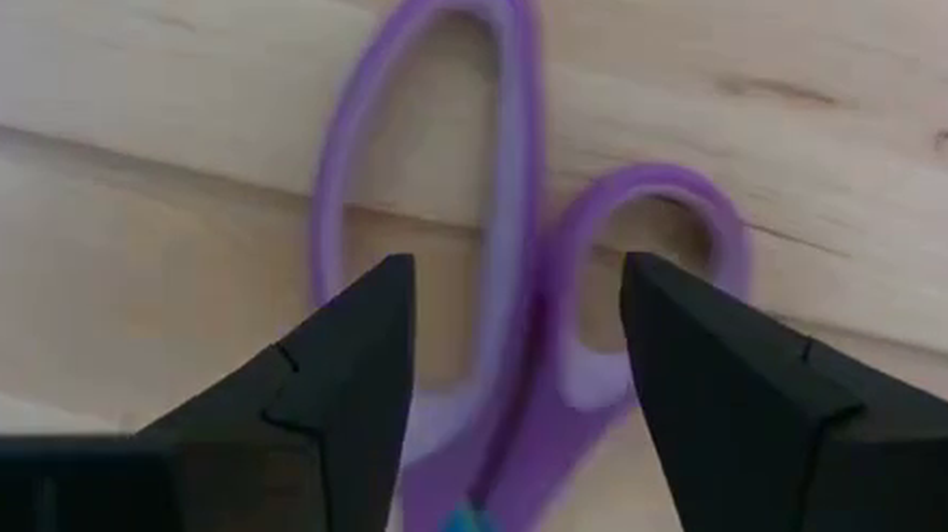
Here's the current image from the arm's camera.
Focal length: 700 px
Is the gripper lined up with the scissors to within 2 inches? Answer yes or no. Yes.
